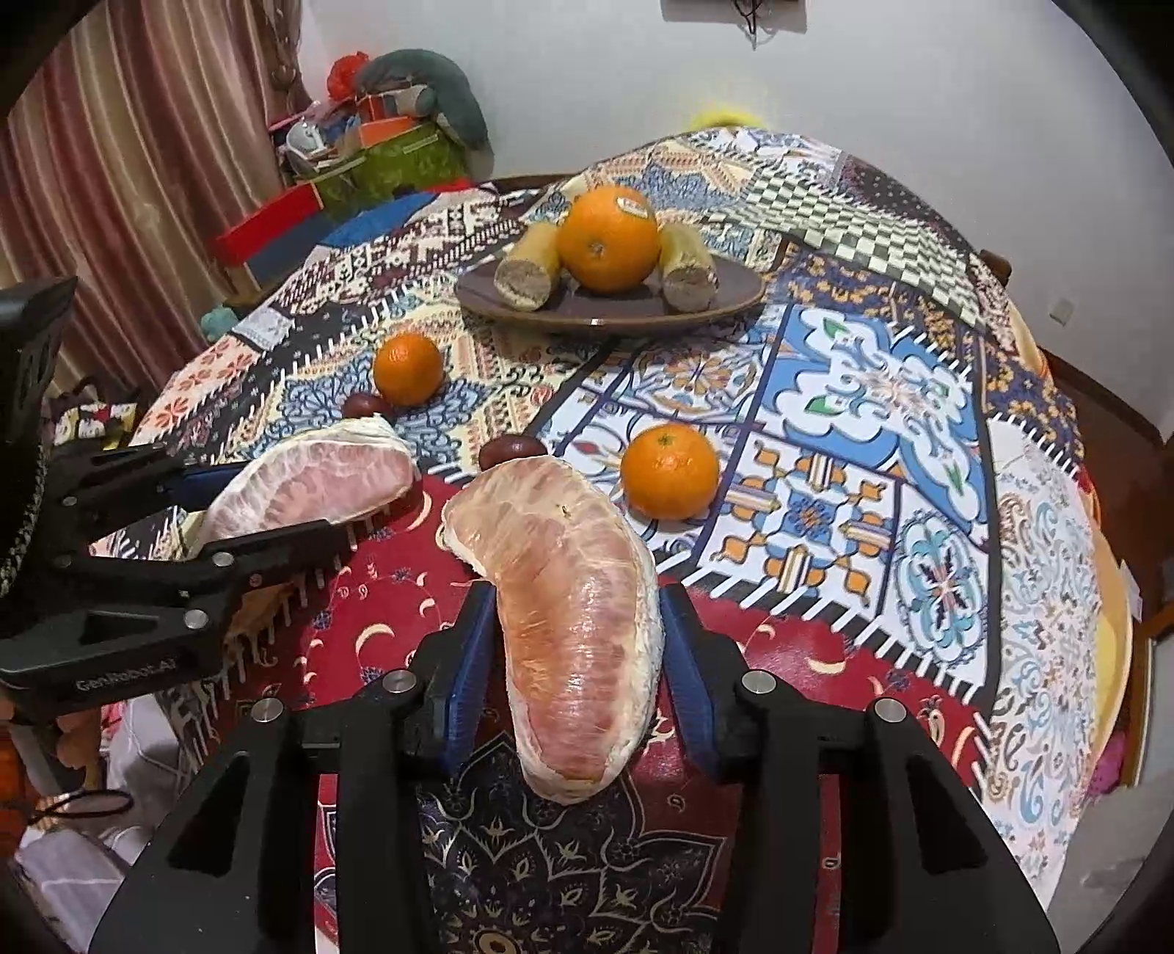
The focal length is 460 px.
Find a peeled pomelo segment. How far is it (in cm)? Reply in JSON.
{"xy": [572, 574], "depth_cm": 11.0}
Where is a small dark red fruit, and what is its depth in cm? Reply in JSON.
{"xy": [519, 442], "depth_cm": 17.2}
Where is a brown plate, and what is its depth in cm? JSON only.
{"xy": [735, 289], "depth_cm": 24.0}
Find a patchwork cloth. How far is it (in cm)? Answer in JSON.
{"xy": [894, 508], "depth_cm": 13.9}
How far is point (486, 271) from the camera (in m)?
0.289
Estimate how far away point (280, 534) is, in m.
0.130
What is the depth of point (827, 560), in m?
0.131
